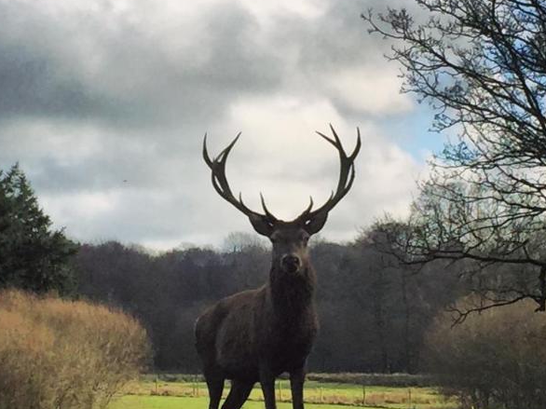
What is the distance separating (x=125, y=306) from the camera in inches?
2284

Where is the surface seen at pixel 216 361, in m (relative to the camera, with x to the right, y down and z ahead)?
(-0.70, 1.93, 11.74)

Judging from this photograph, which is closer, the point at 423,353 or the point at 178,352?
the point at 423,353

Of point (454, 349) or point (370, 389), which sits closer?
point (454, 349)

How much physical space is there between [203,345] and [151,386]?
3972 cm

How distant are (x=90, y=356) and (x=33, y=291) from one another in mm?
8123

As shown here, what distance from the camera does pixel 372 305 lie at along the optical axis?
5982 cm

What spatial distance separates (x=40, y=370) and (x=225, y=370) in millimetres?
22388

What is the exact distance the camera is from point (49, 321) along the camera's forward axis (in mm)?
35536

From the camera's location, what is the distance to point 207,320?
12.1m

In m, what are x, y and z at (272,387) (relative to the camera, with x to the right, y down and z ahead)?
(-0.01, 1.89, 9.93)

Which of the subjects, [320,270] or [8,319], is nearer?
[8,319]

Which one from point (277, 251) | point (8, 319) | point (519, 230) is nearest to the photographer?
point (277, 251)

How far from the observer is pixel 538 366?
41.8 m

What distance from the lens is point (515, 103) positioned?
38.1 feet

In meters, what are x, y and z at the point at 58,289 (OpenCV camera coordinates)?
(-10.07, 3.98, 44.02)

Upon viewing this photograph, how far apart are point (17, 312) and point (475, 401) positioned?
21.2 metres

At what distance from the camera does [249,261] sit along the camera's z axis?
199ft

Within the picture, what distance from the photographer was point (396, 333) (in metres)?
61.2

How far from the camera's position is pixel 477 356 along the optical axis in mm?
42896

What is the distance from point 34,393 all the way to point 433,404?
80.5ft

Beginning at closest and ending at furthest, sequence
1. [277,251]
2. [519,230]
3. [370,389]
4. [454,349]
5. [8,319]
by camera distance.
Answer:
[277,251] → [519,230] → [8,319] → [454,349] → [370,389]

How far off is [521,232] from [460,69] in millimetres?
2180
